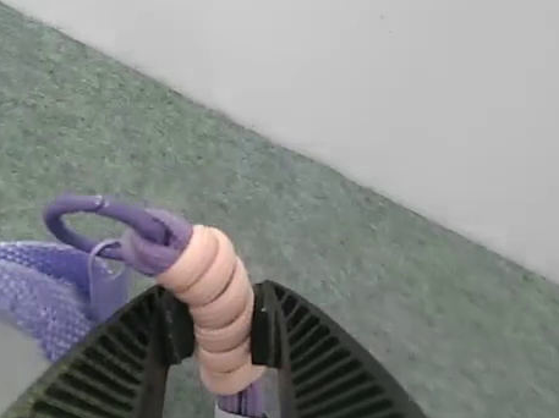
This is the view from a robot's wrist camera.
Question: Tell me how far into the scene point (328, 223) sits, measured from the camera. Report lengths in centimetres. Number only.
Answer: 42.7

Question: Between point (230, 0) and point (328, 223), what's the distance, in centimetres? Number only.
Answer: 18.0

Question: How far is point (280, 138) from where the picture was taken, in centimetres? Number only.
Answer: 46.1

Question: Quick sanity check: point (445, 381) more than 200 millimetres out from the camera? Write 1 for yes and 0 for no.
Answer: 1

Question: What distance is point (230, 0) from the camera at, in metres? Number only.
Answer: 0.388

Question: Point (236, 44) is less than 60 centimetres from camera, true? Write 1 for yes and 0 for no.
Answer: 1

